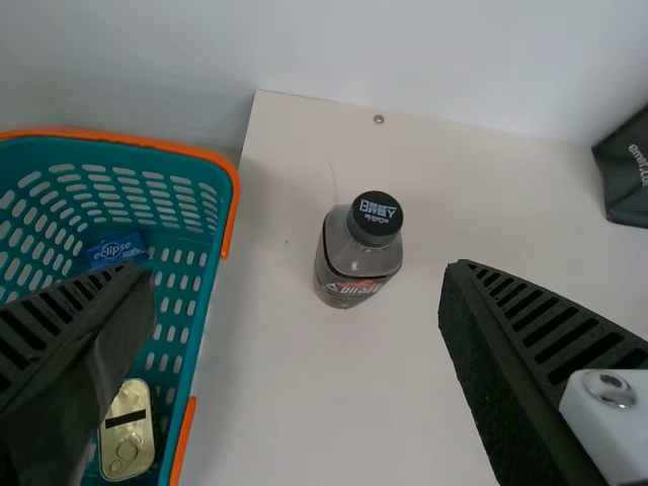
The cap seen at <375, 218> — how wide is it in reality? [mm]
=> Maybe 37 mm.
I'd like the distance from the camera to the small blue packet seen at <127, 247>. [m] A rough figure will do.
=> I'd say 0.54 m.
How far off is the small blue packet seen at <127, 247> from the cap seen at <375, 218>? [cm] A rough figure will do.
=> Around 40 cm, point to point.
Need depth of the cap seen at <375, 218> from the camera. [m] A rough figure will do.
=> It's about 0.29 m away.
